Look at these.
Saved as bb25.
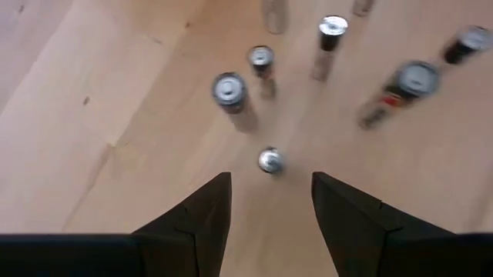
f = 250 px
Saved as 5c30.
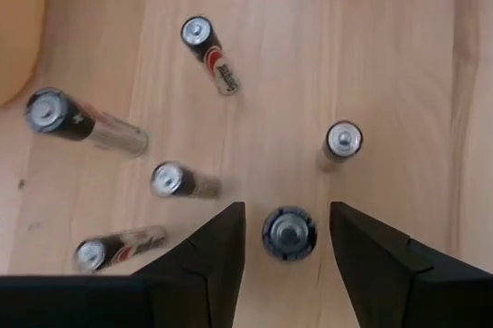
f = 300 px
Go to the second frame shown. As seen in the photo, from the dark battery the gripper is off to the right.
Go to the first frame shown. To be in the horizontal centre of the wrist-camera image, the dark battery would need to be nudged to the left.
